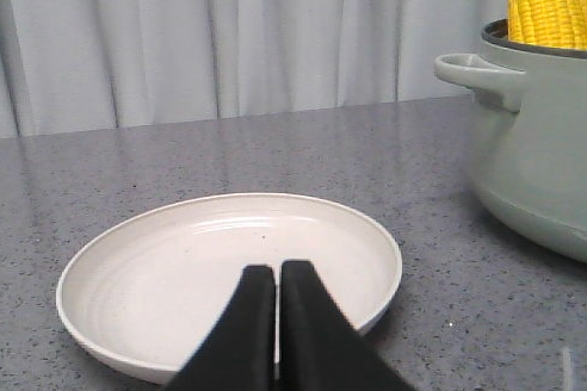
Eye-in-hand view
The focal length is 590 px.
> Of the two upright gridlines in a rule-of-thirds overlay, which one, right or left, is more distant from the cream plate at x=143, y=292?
right
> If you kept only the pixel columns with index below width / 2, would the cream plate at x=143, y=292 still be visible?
yes
